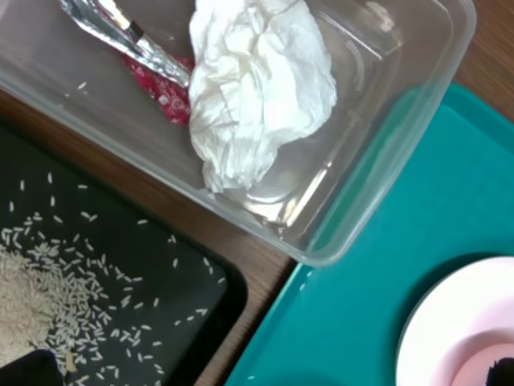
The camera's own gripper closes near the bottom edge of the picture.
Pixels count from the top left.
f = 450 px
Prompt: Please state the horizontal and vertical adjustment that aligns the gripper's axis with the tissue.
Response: 1.0 cm left and 2.4 cm up

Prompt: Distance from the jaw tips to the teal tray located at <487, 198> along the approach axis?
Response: 28.4 cm

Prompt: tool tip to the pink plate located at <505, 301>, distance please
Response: 35.4 cm

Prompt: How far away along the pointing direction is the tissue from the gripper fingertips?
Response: 23.3 cm

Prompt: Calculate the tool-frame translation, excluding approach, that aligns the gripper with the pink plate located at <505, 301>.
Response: 19.8 cm right and 16.2 cm down

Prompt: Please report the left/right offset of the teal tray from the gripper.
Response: 18.2 cm right

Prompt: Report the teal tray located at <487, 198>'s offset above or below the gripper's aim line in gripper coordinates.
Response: 8.1 cm down

